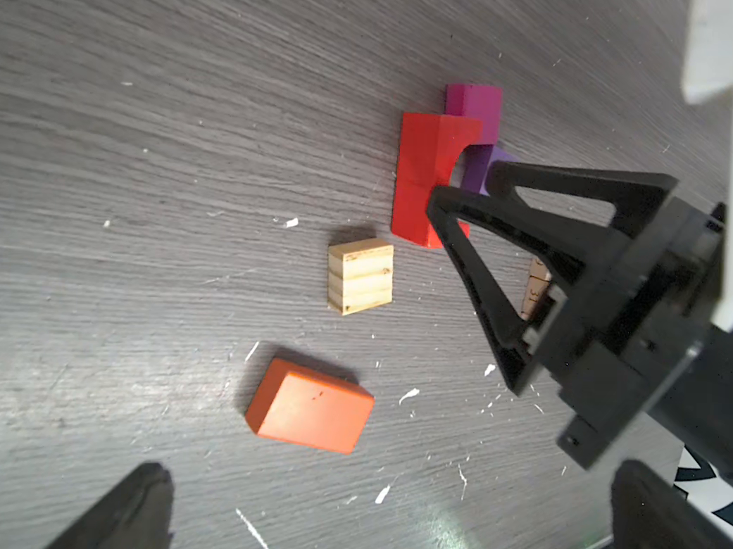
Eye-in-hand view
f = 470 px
If the gripper visits the purple cube at (470, 101) and then comes home, is the homeward part of the trip rightward as seen from the wrist camera? no
If each object's y is its pixel distance from the top edge of the image, which is farther from zero, the small tan cube at (362, 260) or the orange block at (310, 409)? the orange block
Rotate this image 180 degrees: would the orange block at (310, 409) then appear higher than the small tan cube at (362, 260)? yes
Would the claim 'the purple cube at (470, 101) sits to the left of the orange block at (310, 409) from the camera's view' be accurate? no
